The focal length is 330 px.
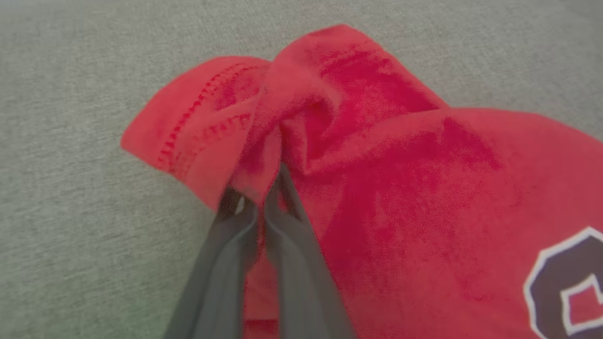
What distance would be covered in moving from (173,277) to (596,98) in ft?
0.86

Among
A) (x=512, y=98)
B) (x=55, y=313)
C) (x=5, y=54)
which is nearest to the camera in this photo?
(x=55, y=313)

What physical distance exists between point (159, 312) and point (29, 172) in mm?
85

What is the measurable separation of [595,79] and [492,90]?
0.272ft

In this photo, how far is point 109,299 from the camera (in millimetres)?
122

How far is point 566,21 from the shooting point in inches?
9.33

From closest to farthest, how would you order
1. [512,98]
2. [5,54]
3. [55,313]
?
1. [55,313]
2. [5,54]
3. [512,98]

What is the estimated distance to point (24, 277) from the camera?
118 millimetres

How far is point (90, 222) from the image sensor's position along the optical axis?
13.0 cm

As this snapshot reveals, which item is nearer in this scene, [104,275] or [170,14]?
[104,275]

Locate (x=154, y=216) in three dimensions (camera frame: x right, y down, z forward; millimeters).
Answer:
(-62, 20, 135)

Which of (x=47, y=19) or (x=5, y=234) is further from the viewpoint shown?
(x=47, y=19)

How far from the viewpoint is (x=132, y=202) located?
0.14 m

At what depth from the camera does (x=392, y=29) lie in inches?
7.97

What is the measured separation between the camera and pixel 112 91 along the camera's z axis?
15.5cm

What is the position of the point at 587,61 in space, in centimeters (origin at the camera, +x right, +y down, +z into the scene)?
(19.0, -7.2, 22.0)

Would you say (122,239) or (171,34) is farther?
(171,34)

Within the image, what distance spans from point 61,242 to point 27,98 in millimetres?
78

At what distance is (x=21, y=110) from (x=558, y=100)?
29.5cm

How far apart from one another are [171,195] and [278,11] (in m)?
0.13

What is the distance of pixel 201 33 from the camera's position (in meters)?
0.18

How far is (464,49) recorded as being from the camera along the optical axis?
0.20 meters

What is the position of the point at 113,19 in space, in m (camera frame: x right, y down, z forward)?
(-0.111, -0.089, 0.177)
